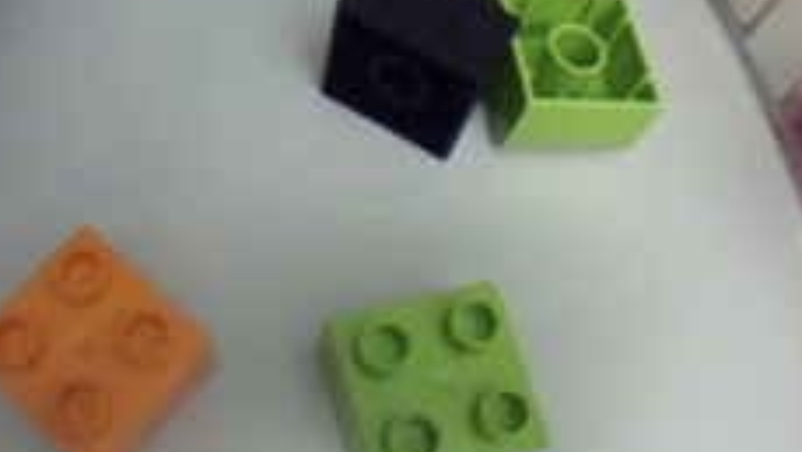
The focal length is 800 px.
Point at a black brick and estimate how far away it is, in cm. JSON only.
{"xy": [408, 54], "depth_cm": 14.3}
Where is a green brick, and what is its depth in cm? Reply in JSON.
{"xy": [436, 387], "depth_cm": 13.3}
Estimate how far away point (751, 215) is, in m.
0.177
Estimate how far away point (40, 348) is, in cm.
12.3
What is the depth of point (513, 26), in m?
0.144
